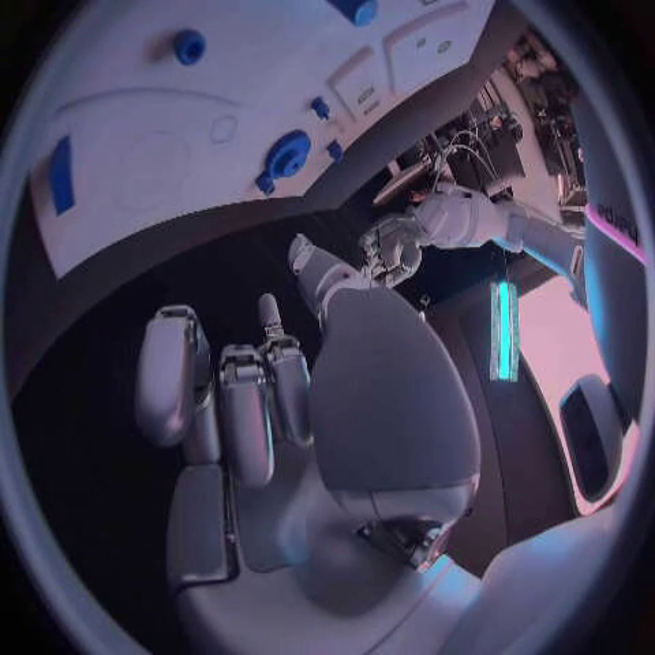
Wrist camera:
Depth ordering question: pixel (365,137) in front of pixel (262,179) relative to the camera?
Answer: Nope
Quick one: pixel (324,137) or pixel (321,176), which is farther out from the camera? Answer in a sentence.
Answer: Pixel (321,176) sits farther back.
Quick one: depth of pixel (186,156)? (Unit: m) Tell me briefly.
Answer: Looks like 0.096 m.
